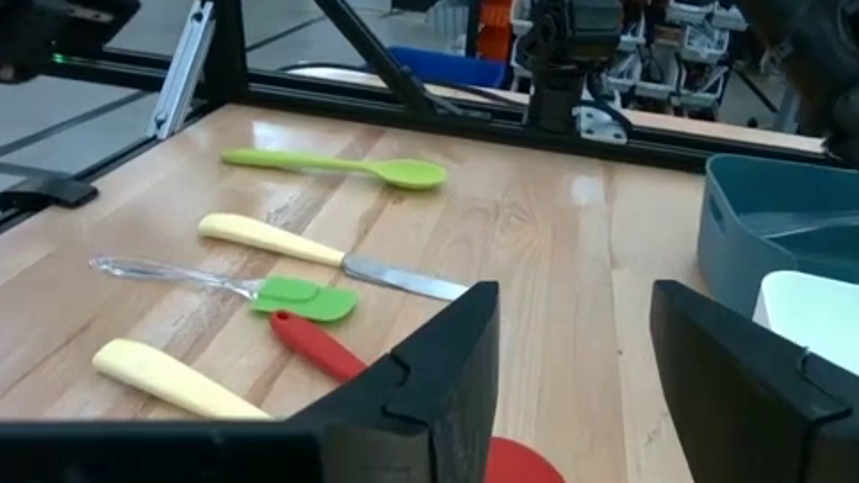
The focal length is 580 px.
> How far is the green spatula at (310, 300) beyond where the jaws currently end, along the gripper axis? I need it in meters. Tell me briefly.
Roughly 0.219 m.
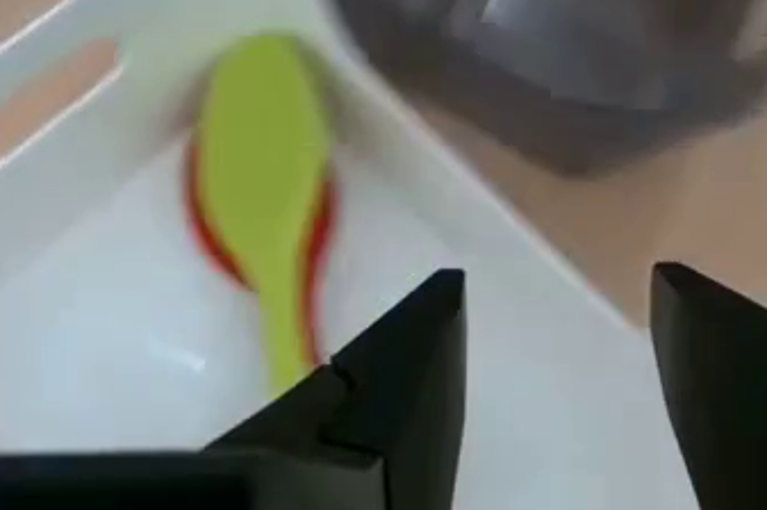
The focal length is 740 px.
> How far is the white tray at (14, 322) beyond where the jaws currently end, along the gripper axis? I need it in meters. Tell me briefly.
Roughly 0.080 m.
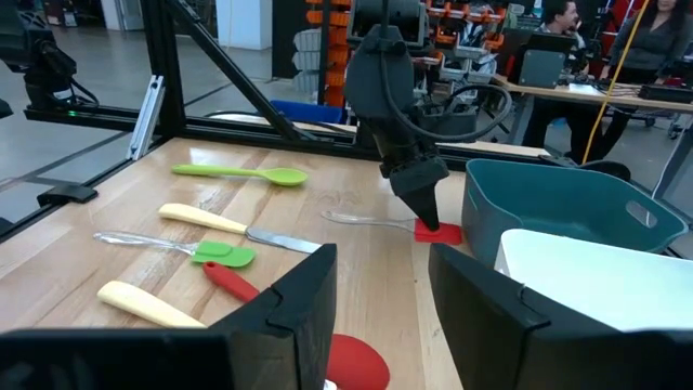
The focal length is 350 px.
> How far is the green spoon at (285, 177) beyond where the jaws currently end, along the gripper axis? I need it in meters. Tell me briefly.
Roughly 0.394 m.
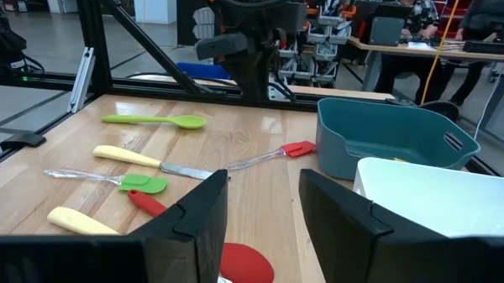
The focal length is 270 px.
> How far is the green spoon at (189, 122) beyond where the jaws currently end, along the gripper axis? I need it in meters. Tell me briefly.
Roughly 0.392 m.
